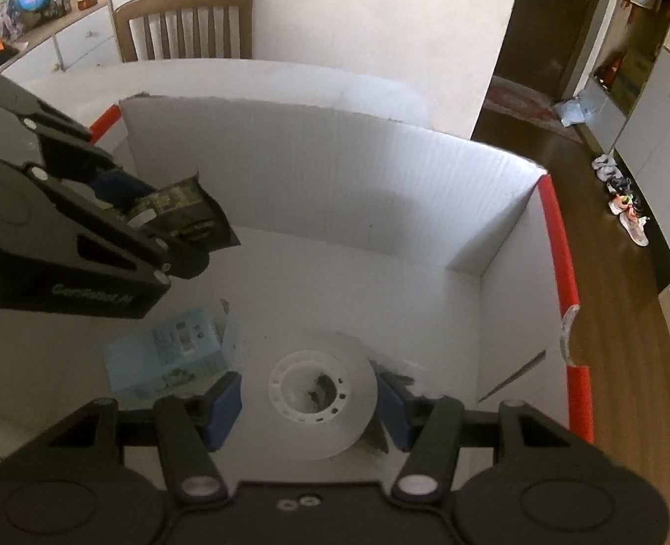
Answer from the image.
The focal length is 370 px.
1. How much distance separates the camera from the spot at pixel (206, 295)?
9 inches
2. the spot at pixel (342, 502) vs the spot at pixel (77, 350), which is further away
the spot at pixel (77, 350)
3. What's the distance between the spot at pixel (342, 502) and the spot at pixel (224, 341)?
7 inches
